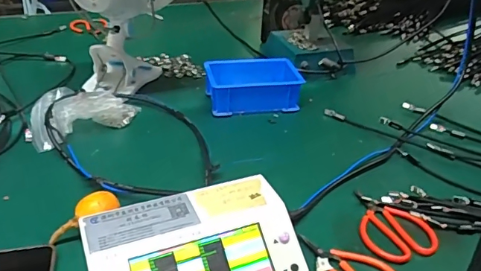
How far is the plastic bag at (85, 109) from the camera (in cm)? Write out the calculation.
Edges: (32, 141), (140, 107)
Real size ≈ 16.7 cm
Apparent size = √((140 − 32)² + (141 − 107)²) = 113 px
Focal length ≈ 440 px
Distance from the camera = focal length × real size ÷ apparent size = 440 × 16.7 ÷ 113 = 65.0 cm
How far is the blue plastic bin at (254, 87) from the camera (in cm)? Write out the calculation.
Edges: (205, 89), (305, 82)
Real size ≈ 16.0 cm
Apparent size = √((305 − 205)² + (89 − 82)²) = 100 px
Distance from the camera = focal length × real size ÷ apparent size = 440 × 16.0 ÷ 100 = 70.4 cm
